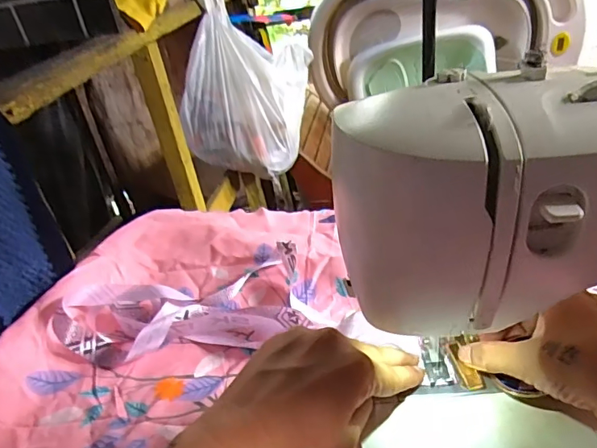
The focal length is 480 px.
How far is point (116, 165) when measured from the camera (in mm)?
2061

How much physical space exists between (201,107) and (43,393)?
2.972 ft

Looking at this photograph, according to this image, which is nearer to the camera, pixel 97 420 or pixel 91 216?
pixel 97 420

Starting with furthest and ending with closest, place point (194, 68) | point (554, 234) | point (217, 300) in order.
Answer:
point (194, 68) → point (217, 300) → point (554, 234)

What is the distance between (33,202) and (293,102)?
82.1cm

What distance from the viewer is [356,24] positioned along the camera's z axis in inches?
63.60

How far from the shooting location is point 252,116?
1.220m

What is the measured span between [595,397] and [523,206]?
112 millimetres

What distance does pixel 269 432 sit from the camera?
23.2 cm

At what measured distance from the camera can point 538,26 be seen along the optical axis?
1502 millimetres

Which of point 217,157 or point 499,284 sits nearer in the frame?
point 499,284

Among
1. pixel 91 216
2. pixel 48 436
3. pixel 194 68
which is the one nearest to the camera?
pixel 48 436

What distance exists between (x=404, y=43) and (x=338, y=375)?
1.519 m

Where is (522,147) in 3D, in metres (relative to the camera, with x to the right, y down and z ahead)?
(0.090, -0.030, 0.192)

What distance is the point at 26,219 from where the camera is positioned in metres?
0.502

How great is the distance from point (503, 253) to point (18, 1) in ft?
2.764

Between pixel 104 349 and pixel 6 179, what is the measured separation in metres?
0.190

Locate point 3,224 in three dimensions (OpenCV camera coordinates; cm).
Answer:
(-28.1, 0.1, 48.0)

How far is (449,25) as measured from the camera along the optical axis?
1462 millimetres

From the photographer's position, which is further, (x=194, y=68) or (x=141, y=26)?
(x=194, y=68)

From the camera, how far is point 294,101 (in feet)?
4.083

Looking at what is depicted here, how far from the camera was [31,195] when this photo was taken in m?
0.514

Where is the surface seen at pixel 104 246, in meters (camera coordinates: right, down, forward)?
(-0.238, 0.029, 0.609)
